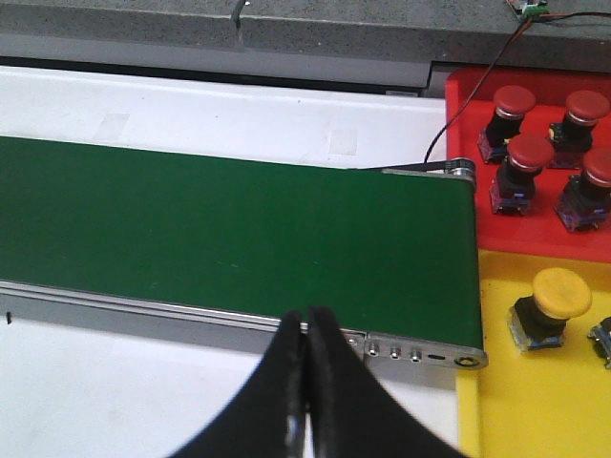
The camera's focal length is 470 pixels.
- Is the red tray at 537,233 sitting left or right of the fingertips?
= right
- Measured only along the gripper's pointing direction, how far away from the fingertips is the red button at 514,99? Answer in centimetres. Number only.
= 35.8
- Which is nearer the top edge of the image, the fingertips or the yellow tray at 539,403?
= the fingertips
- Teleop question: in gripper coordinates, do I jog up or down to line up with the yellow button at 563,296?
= down
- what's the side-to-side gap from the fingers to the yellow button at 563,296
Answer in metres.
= right by 0.172
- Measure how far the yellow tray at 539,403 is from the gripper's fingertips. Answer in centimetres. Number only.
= 31.1
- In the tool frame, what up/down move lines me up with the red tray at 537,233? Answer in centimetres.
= down by 9.8
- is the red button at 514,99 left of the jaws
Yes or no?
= no
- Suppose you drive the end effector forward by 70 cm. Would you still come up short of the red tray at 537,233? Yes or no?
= no
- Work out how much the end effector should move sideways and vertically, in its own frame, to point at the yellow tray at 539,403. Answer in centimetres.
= right by 17.2, down by 18.1
